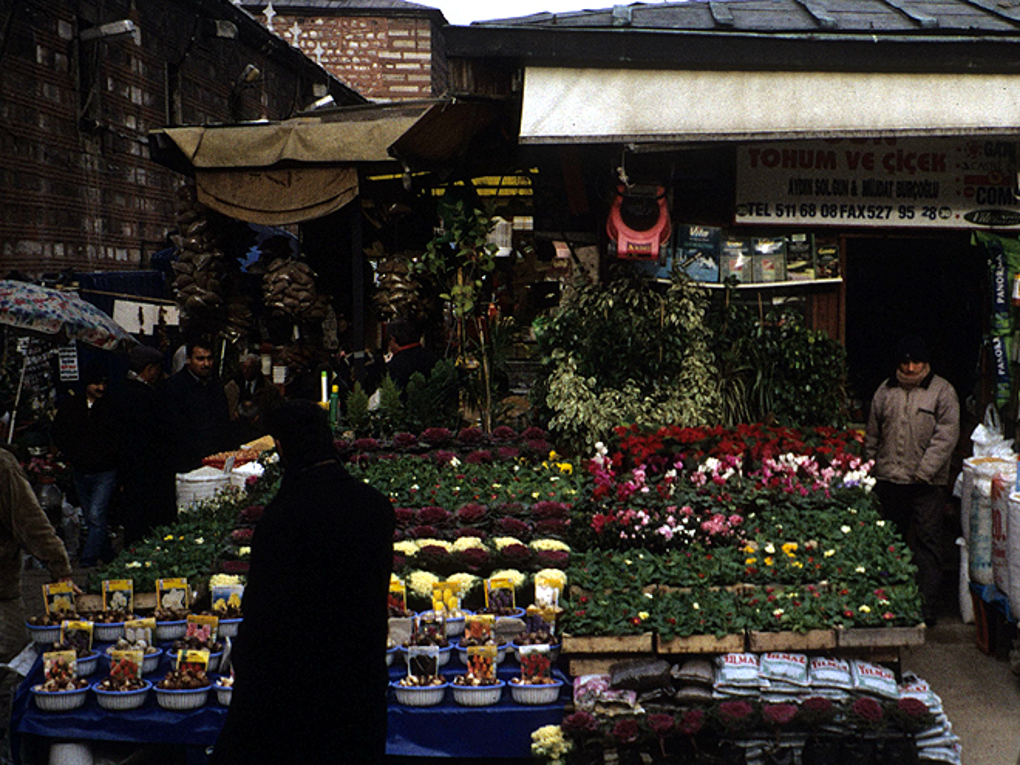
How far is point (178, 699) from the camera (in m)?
5.188
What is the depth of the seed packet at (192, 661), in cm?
532.8
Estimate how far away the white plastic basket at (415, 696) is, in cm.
522.3
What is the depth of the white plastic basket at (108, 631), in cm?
580.5
